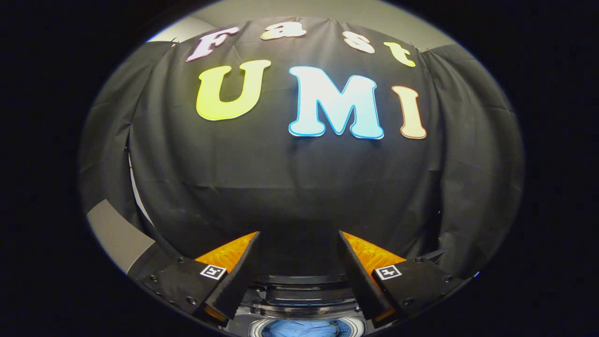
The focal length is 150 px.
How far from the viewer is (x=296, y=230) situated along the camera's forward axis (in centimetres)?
55.6

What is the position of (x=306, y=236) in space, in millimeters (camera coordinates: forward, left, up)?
(562, -13, -280)

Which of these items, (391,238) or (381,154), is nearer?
(381,154)

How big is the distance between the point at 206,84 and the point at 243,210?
643 millimetres

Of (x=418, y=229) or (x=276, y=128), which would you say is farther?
(x=418, y=229)

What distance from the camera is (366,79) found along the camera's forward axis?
454 millimetres

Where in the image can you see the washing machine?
[299, 299]

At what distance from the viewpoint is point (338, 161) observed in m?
0.513

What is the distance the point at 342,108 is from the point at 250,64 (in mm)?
456

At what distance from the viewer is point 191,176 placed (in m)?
0.516

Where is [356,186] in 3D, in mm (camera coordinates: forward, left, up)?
(535, -195, -51)

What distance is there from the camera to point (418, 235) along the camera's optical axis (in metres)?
0.626

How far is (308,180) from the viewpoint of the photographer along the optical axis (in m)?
0.523

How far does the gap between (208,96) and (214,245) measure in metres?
0.774

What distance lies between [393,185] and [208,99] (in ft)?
2.842

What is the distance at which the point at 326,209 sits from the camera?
544 millimetres

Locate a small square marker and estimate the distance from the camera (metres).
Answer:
(213, 271), 0.059 metres

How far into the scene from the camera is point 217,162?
1.691 ft
